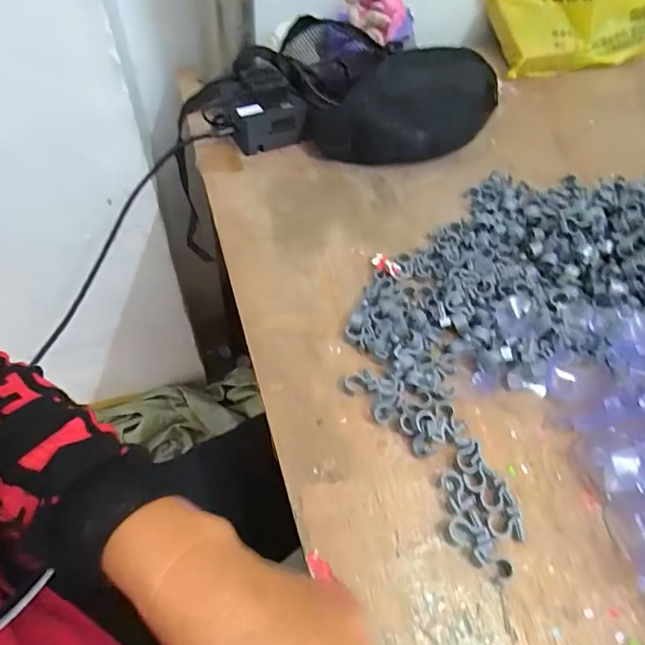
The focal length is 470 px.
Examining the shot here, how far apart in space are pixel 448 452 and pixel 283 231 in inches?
9.93

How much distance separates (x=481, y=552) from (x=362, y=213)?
0.320 metres

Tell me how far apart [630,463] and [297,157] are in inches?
16.43

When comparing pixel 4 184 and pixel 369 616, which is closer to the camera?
pixel 369 616

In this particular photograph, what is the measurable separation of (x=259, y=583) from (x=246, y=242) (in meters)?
0.301

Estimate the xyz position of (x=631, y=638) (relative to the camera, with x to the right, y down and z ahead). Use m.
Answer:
(0.183, 0.188, 0.282)

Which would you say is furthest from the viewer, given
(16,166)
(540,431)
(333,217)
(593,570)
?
(16,166)

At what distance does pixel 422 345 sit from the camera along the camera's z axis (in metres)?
0.375

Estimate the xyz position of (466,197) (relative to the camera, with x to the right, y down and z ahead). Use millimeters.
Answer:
(152, -131, 499)

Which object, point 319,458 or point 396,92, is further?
point 396,92

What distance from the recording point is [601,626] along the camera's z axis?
285 millimetres

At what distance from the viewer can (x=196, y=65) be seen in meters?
0.616

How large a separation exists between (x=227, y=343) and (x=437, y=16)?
35.27 inches

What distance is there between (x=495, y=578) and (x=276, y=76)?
493 millimetres

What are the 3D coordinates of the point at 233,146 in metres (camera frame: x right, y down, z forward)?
(-0.098, -0.193, 0.520)

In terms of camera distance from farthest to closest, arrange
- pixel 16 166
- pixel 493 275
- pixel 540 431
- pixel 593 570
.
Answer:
pixel 16 166
pixel 493 275
pixel 540 431
pixel 593 570

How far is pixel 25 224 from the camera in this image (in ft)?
2.075

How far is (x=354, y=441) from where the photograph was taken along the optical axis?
339 millimetres

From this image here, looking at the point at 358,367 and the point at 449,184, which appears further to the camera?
the point at 449,184

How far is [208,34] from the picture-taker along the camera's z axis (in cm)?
59.3

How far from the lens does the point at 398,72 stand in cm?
49.4

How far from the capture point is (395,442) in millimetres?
335

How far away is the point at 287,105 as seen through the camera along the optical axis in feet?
1.649
